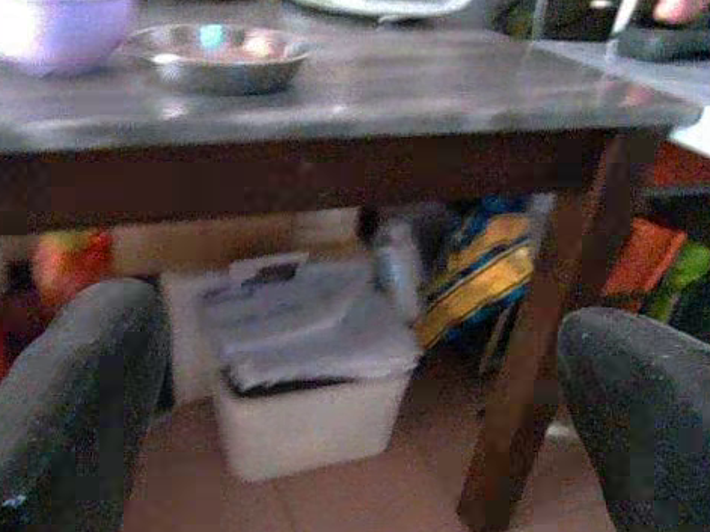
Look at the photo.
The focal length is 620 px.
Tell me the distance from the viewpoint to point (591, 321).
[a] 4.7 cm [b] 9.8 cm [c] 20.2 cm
[b] 9.8 cm
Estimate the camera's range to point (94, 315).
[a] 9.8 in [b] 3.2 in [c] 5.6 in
[b] 3.2 in
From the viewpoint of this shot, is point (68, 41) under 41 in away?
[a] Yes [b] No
[a] Yes
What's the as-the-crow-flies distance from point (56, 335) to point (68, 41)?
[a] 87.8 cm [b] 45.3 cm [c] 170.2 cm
[b] 45.3 cm
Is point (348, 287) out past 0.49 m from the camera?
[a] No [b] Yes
[b] Yes
